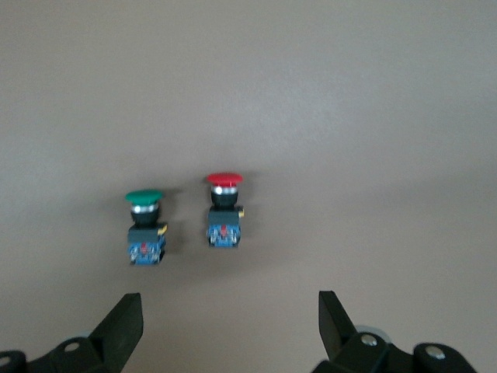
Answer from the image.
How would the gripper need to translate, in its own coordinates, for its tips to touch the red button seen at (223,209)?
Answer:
left by 0.017 metres; up by 0.017 metres; forward by 0.169 metres
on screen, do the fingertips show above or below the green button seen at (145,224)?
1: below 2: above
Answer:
1: below
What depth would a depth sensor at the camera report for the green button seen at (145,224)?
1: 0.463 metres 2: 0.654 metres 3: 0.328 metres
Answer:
3: 0.328 metres
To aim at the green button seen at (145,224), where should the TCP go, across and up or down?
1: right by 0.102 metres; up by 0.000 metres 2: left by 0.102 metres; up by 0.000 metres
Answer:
2: left by 0.102 metres; up by 0.000 metres
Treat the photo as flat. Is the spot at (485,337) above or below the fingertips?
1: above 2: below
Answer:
2: below
